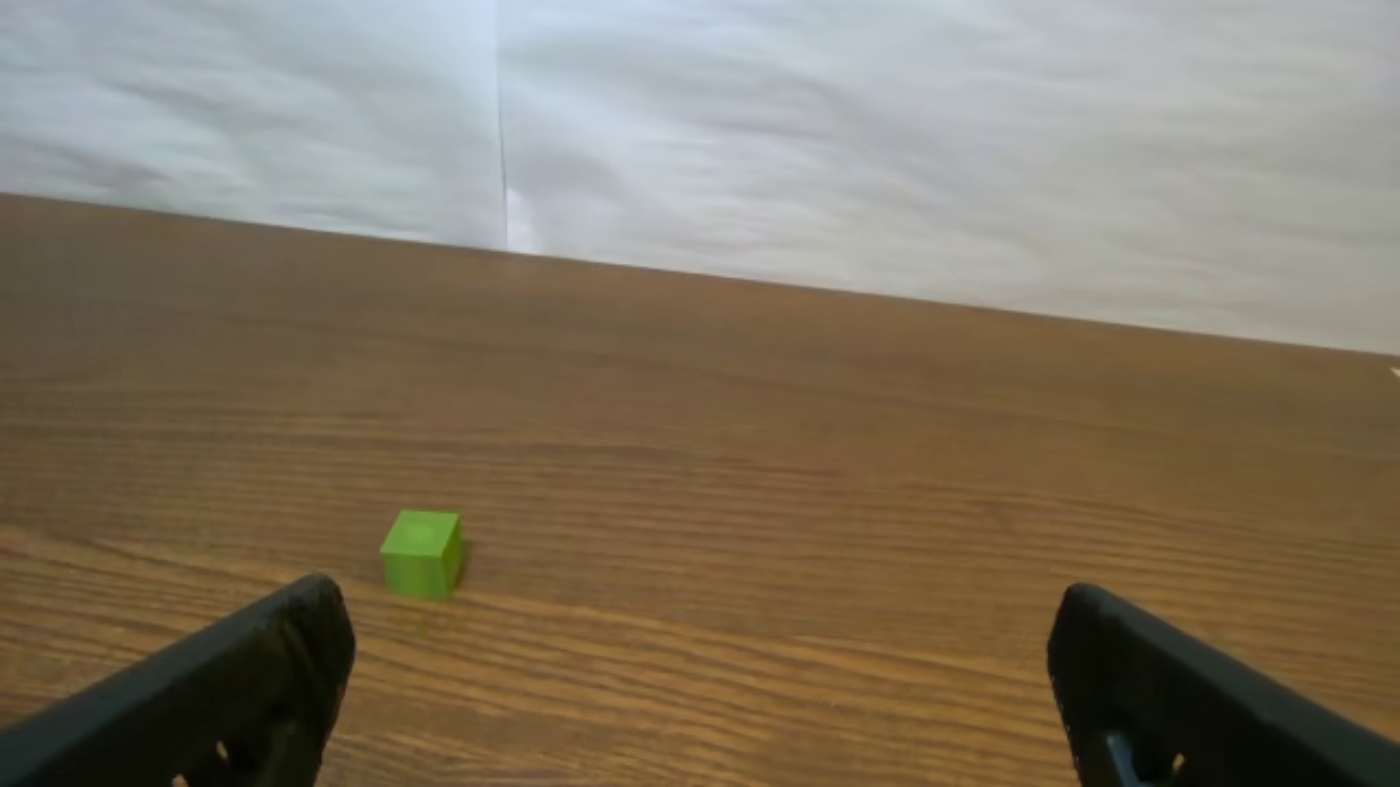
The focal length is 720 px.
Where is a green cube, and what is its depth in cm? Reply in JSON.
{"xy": [421, 549], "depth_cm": 30.6}
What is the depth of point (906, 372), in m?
0.52
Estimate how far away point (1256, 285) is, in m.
0.58
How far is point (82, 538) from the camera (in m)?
0.33
